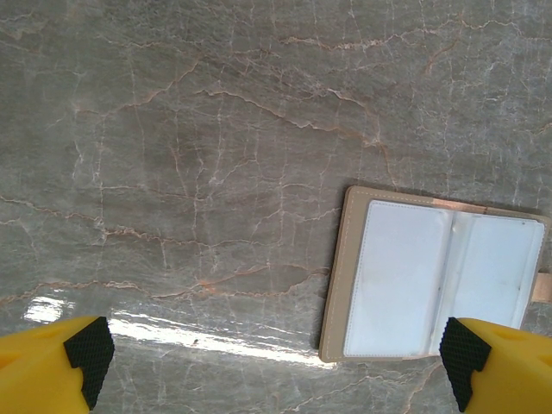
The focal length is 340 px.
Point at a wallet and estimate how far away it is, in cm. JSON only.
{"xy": [420, 260], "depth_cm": 20.4}
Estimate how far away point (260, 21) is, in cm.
16.8
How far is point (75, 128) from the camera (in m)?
0.153
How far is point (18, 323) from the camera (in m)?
0.157
